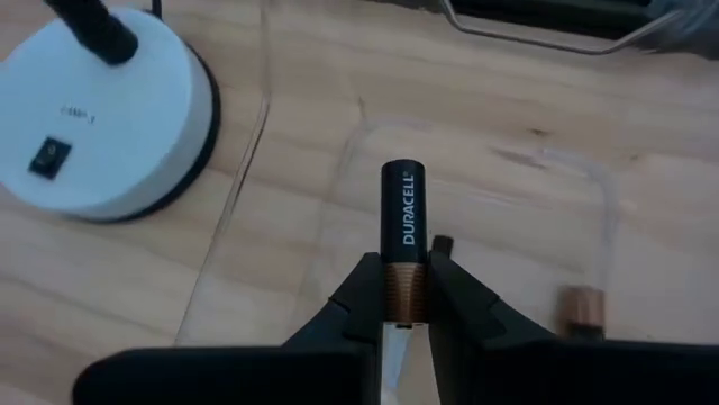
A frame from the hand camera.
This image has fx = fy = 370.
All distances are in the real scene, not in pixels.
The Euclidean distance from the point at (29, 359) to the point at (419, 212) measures 237 mm.
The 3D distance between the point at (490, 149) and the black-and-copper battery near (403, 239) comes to 118 mm.
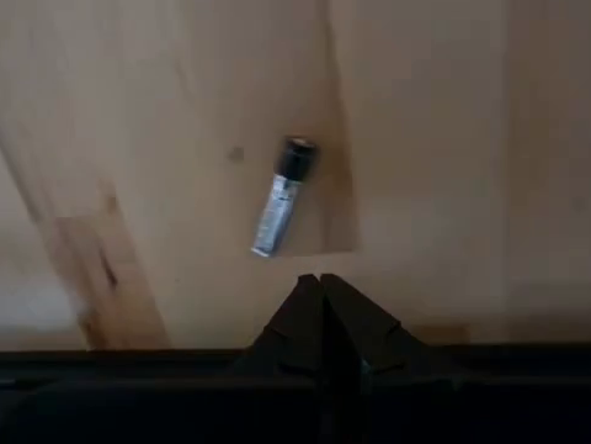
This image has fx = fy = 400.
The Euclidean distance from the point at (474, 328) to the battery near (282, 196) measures 87 mm.
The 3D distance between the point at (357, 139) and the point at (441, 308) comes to 70 mm.
